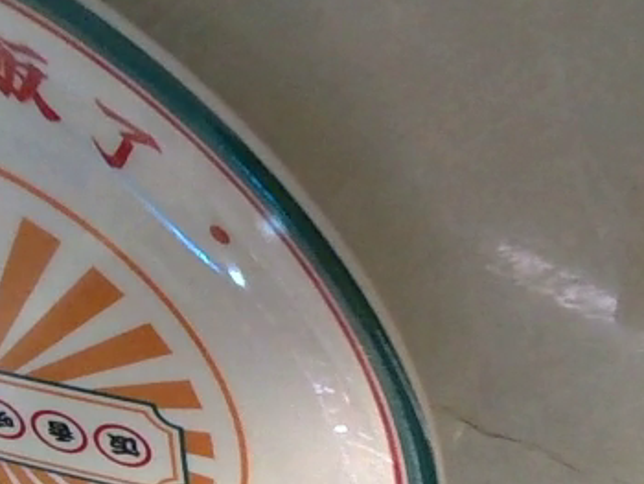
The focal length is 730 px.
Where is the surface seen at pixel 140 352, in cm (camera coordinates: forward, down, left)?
(12.5, 1.9, 3.0)

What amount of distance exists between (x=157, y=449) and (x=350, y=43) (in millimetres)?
85

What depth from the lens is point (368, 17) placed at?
0.089 metres

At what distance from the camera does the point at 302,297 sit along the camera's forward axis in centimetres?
10.3

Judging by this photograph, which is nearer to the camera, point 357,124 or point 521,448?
point 357,124

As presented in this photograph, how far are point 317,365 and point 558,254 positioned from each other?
3.9 cm

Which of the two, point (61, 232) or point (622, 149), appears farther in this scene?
point (61, 232)

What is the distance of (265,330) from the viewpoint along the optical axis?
0.111 metres

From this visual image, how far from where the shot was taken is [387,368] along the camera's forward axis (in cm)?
10.4

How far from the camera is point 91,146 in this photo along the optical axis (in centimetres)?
10.2

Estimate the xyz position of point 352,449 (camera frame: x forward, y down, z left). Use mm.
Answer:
(117, 34, -5)

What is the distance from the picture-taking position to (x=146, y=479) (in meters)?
0.143

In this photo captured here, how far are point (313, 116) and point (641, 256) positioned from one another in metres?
0.049

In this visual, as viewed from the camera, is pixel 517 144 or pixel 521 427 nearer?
pixel 517 144

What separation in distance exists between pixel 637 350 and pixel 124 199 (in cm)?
7.8

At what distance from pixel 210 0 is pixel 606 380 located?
79 mm

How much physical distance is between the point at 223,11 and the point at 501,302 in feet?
0.183

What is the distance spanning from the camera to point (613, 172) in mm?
90

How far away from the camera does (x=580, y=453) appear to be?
0.116 metres

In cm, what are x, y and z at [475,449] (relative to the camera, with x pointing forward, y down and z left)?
(12.2, 3.6, -2.7)

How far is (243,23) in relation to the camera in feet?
0.311
